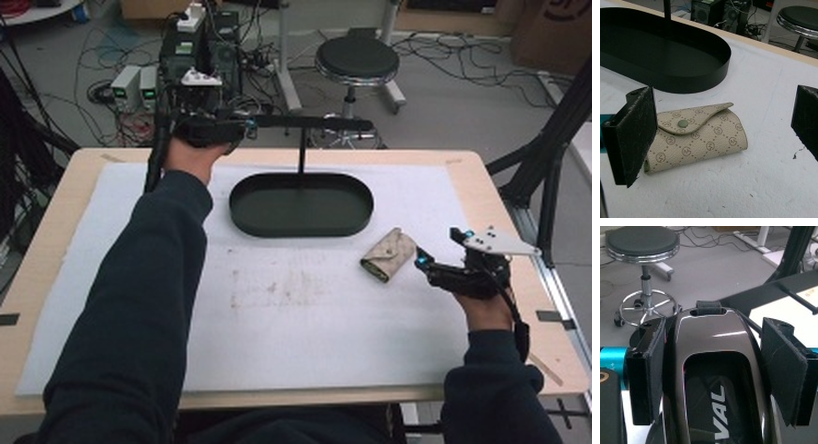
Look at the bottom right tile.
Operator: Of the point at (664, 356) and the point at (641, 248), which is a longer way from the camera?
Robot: The point at (641, 248).
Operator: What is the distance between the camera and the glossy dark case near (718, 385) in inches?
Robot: ~3.7 in.
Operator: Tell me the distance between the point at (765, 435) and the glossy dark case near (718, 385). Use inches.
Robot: ~1.0 in.
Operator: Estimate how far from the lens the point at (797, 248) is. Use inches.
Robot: ~48.4 in.
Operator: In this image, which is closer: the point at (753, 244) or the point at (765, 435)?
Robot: The point at (765, 435).
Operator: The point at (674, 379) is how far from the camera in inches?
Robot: ~3.6 in.
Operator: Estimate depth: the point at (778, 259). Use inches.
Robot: ~80.6 in.
